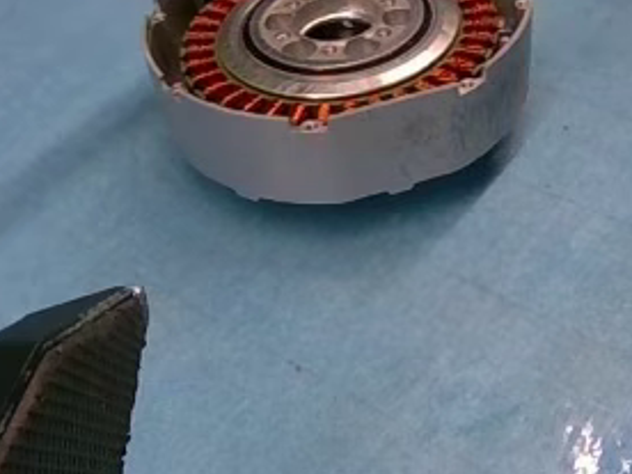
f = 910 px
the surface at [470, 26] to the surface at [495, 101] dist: 2.2 centimeters.
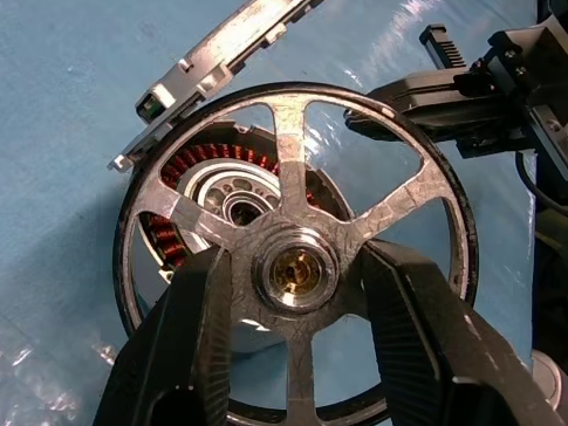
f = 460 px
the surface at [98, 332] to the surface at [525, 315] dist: 25.0 centimeters.
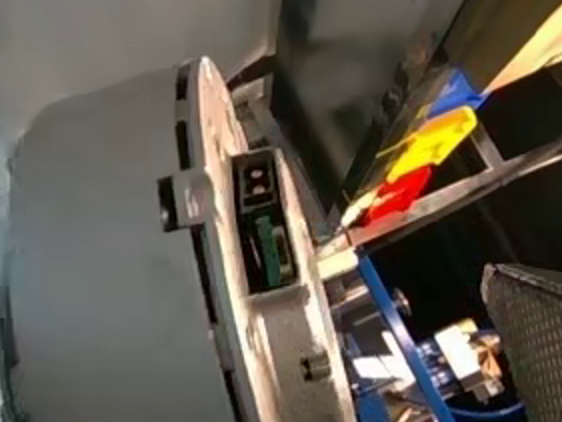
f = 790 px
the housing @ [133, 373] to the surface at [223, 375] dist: 1.1 centimeters.
